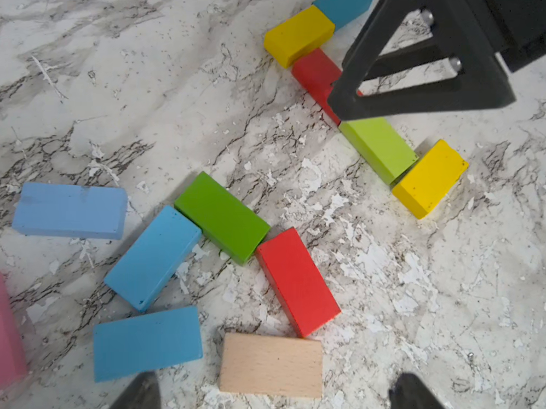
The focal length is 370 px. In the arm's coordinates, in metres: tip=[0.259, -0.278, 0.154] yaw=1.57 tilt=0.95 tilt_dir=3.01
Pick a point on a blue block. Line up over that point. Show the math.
Blue block: pixel (149, 341)
Spot straight below the gripper: (232, 382)
Error right in the image ≈ -0.048 m
Error up in the image ≈ 0.019 m
Image right, in the arm's axes = (cos(yaw), sin(yaw)) = (cos(1.57), sin(1.57)) = (0.001, 1.000)
Image up, in the arm's axes = (-sin(yaw), cos(yaw)) = (-1.000, 0.001)
Move = error right × image right + error up × image up = -0.048 × (0.001, 1.000) + 0.019 × (-1.000, 0.001) = (-0.019, -0.048) m
Goal = tip + move = (0.259, -0.278) + (-0.019, -0.048) = (0.240, -0.326) m
Distance to move = √((-0.019)² + (-0.048)²) = 0.052 m
Lined up already (within 0.02 m)? 0.052 ≥ 0.02, so no
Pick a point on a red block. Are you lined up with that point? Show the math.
Red block: pixel (295, 277)
Spot straight below the gripper: (232, 382)
Error right in the image ≈ 0.037 m
Error up in the image ≈ 0.055 m
Image right, in the arm's axes = (cos(yaw), sin(yaw)) = (cos(1.57), sin(1.57)) = (0.001, 1.000)
Image up, in the arm's axes = (-sin(yaw), cos(yaw)) = (-1.000, 0.001)
Move = error right × image right + error up × image up = 0.037 × (0.001, 1.000) + 0.055 × (-1.000, 0.001) = (-0.055, 0.037) m
Goal = tip + move = (0.259, -0.278) + (-0.055, 0.037) = (0.204, -0.241) m
Distance to move = √((-0.055)² + 0.037²) = 0.066 m
Lined up (within 0.02 m)? 0.066 ≥ 0.02, so no
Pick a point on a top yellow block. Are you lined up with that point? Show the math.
Top yellow block: pixel (295, 38)
Spot straight below the gripper: (232, 382)
Error right in the image ≈ 0.042 m
Error up in the image ≈ 0.245 m
Image right, in the arm's axes = (cos(yaw), sin(yaw)) = (cos(1.57), sin(1.57)) = (0.001, 1.000)
Image up, in the arm's axes = (-sin(yaw), cos(yaw)) = (-1.000, 0.001)
Move = error right × image right + error up × image up = 0.042 × (0.001, 1.000) + 0.245 × (-1.000, 0.001) = (-0.245, 0.042) m
Goal = tip + move = (0.259, -0.278) + (-0.245, 0.042) = (0.014, -0.236) m
Distance to move = √((-0.245)² + 0.042²) = 0.249 m
Lined up (within 0.02 m)? 0.249 ≥ 0.02, so no
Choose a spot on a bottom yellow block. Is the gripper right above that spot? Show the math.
Bottom yellow block: pixel (423, 186)
Spot straight below the gripper: (232, 382)
Error right in the image ≈ 0.139 m
Error up in the image ≈ 0.123 m
Image right, in the arm's axes = (cos(yaw), sin(yaw)) = (cos(1.57), sin(1.57)) = (0.001, 1.000)
Image up, in the arm's axes = (-sin(yaw), cos(yaw)) = (-1.000, 0.001)
Move = error right × image right + error up × image up = 0.139 × (0.001, 1.000) + 0.123 × (-1.000, 0.001) = (-0.123, 0.139) m
Goal = tip + move = (0.259, -0.278) + (-0.123, 0.139) = (0.136, -0.139) m
Distance to move = √((-0.123)² + 0.139²) = 0.186 m
Lined up (within 0.02 m)? 0.186 ≥ 0.02, so no
